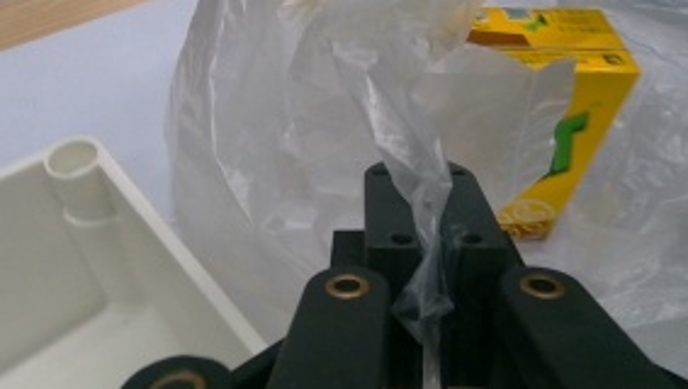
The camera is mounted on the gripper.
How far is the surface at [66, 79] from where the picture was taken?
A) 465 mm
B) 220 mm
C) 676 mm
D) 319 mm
D
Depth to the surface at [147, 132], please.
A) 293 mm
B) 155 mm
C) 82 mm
A
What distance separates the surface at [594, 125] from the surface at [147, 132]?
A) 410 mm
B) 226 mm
B
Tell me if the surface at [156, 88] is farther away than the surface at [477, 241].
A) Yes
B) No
A
